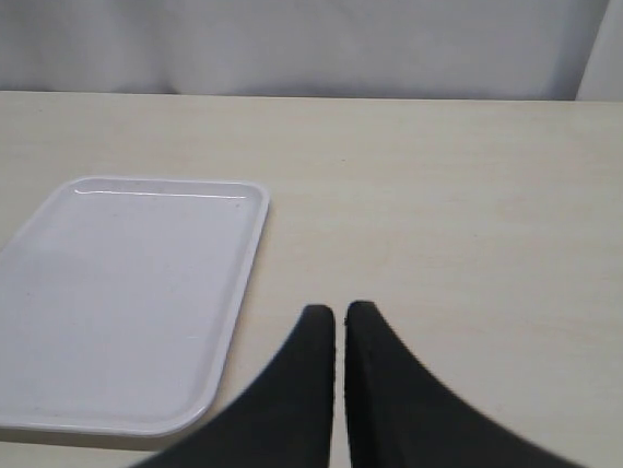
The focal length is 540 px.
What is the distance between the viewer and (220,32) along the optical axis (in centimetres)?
62.3

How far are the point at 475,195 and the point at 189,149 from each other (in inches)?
11.52

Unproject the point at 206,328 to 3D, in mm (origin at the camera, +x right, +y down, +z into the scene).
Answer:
(-71, 63, 366)

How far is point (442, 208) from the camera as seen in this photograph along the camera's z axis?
1.539 feet

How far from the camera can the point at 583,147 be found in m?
0.550

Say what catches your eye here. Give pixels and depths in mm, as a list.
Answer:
- tray [115,293]: 394 mm

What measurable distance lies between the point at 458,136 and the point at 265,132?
21.0 centimetres

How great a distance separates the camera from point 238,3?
0.600m

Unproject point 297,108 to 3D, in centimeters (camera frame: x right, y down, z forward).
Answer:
(-1.6, -15.0, 64.0)

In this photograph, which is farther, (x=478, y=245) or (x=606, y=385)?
(x=478, y=245)

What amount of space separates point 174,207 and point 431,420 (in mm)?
433

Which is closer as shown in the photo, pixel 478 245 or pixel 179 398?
pixel 179 398

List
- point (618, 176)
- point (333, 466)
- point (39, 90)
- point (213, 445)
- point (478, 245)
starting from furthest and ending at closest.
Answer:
point (39, 90) > point (618, 176) > point (478, 245) > point (333, 466) > point (213, 445)

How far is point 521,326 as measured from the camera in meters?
0.361

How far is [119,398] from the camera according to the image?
0.324 meters

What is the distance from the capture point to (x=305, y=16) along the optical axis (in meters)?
0.602

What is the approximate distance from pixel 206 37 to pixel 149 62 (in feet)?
0.270

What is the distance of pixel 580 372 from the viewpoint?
1.086 feet
